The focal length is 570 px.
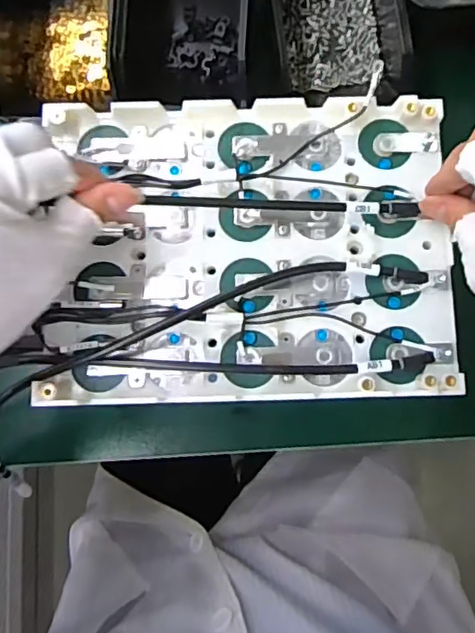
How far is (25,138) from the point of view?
0.894 feet

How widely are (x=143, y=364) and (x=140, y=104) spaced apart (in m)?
0.153

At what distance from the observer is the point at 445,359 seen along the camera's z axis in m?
0.316

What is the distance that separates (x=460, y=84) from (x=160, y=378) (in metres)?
0.386

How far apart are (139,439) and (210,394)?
0.558 feet

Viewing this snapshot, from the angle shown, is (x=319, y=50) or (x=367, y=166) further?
(x=319, y=50)

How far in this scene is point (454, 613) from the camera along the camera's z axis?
1.733ft

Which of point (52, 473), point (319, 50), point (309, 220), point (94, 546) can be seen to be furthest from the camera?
point (52, 473)

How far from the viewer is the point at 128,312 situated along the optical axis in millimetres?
330

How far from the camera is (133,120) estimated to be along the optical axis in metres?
0.344

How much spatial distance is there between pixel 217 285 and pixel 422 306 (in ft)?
0.391

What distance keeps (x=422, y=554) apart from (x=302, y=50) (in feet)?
1.591

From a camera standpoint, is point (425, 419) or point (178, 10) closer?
point (425, 419)

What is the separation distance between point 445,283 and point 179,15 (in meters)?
0.357

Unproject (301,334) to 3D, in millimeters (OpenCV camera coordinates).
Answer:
(37, 10, 326)

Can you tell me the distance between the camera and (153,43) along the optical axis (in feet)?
1.592

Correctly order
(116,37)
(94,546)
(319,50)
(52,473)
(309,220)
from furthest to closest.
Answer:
(52,473), (94,546), (319,50), (116,37), (309,220)

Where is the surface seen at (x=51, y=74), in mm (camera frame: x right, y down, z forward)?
(-163, -213, 511)

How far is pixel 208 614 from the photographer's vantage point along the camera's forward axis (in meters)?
0.461

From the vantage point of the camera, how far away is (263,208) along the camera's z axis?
1.093 ft

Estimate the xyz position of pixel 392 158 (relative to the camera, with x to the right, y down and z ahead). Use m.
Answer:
(0.093, -0.096, 0.338)

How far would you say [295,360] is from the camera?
0.323 meters
